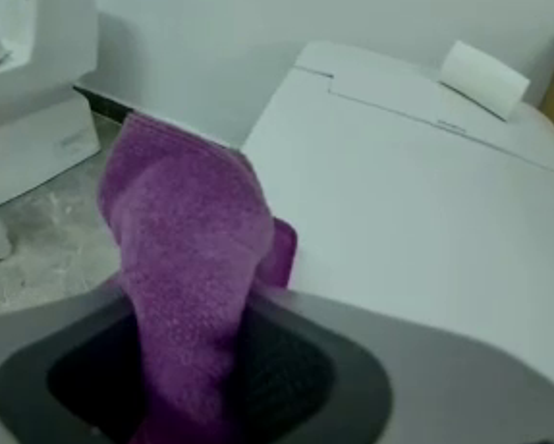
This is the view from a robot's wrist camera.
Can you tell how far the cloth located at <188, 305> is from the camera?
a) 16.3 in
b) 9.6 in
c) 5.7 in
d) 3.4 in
d) 3.4 in

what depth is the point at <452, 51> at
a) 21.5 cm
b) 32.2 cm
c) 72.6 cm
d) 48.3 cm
b) 32.2 cm

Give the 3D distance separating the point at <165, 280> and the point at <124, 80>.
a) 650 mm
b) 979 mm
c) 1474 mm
b) 979 mm

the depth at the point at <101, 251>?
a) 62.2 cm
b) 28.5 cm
a) 62.2 cm

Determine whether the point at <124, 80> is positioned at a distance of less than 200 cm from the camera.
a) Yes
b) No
a) Yes

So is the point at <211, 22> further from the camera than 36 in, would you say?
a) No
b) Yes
a) No

